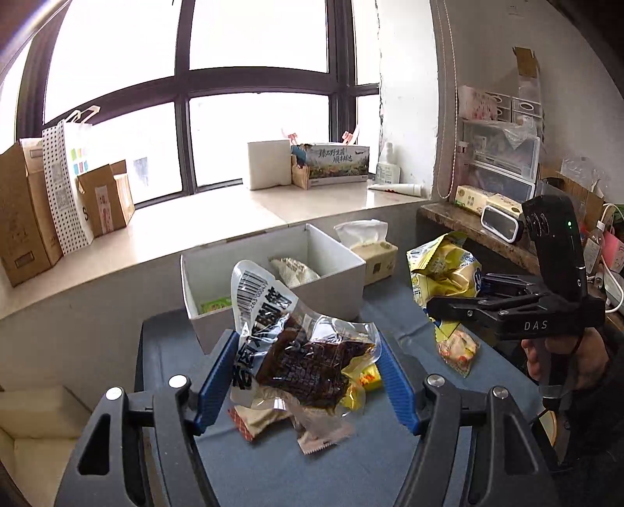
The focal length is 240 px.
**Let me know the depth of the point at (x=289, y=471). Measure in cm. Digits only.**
21.4

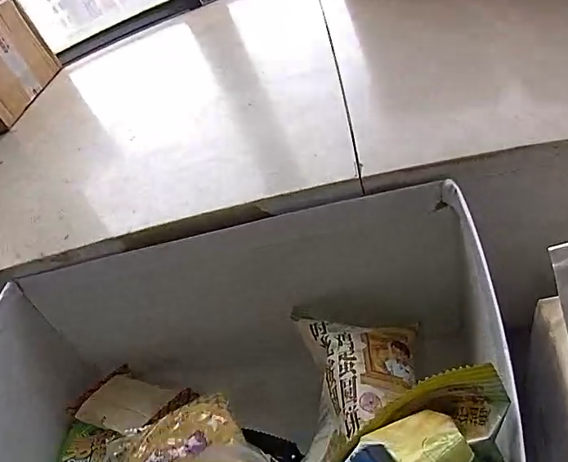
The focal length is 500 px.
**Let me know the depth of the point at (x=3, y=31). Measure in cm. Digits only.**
62.1

